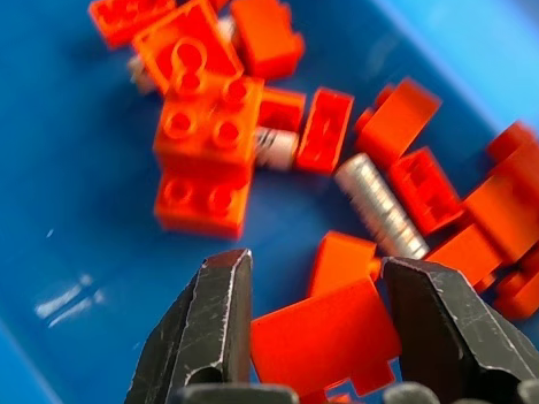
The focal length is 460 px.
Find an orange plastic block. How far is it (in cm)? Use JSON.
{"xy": [387, 131], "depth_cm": 18.5}
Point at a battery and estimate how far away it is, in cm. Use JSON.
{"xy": [385, 218], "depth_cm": 18.0}
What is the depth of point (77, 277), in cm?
16.6
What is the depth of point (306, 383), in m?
0.101
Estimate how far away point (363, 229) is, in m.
0.188
